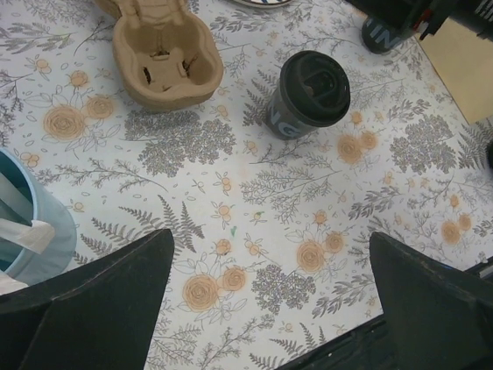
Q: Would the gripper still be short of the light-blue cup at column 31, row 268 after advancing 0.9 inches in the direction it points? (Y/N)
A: Y
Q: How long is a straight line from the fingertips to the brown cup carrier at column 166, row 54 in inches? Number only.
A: 13.5
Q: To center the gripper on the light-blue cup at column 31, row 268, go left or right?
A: left
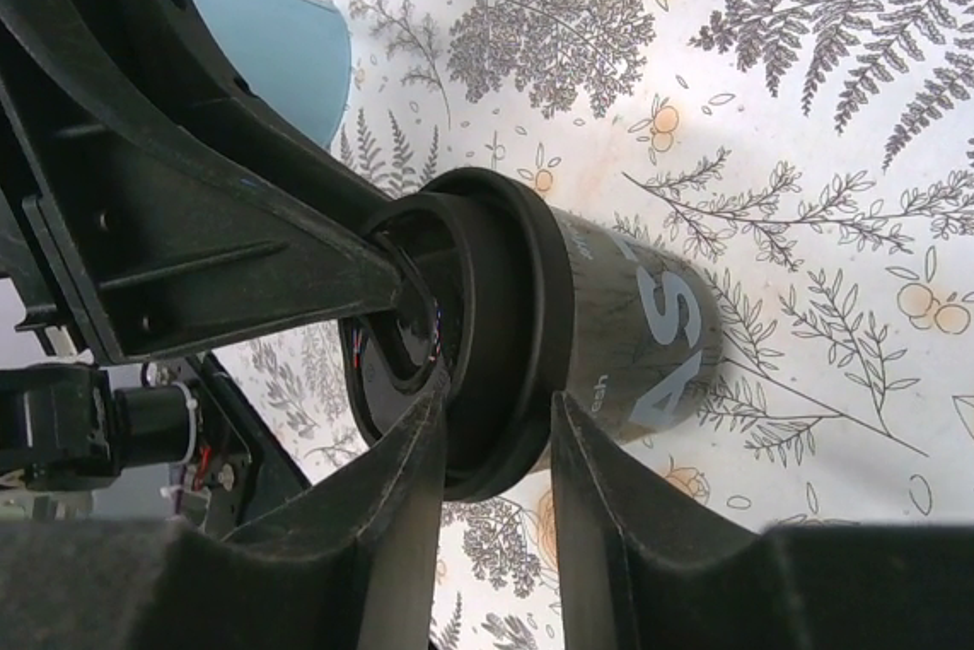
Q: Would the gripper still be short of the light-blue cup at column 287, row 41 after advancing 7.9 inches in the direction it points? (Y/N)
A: Y
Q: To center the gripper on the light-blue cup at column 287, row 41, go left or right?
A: left
